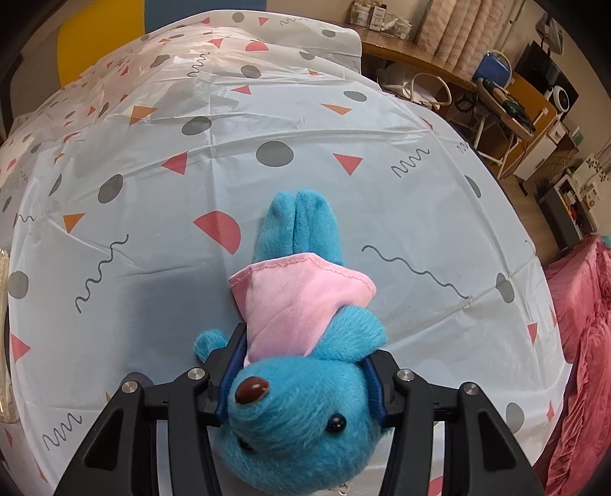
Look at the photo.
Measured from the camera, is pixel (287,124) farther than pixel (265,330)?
yes
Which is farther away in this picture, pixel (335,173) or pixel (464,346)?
Pixel (335,173) is more distant.
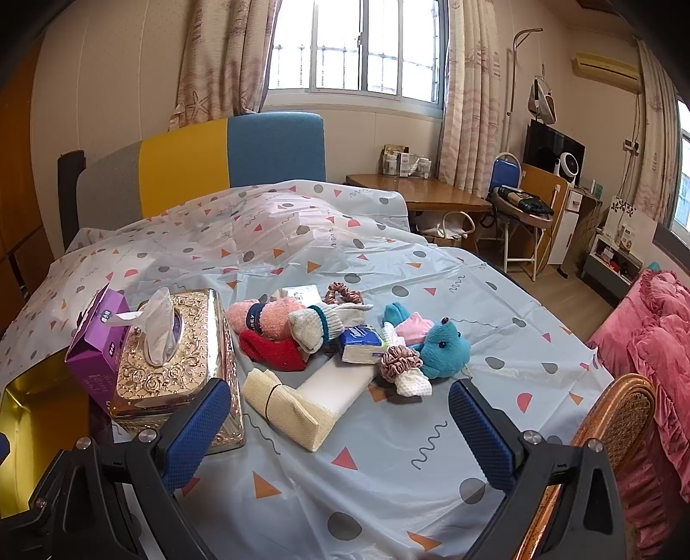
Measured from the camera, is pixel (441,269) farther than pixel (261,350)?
yes
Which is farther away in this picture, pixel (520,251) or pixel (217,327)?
Pixel (520,251) is more distant.
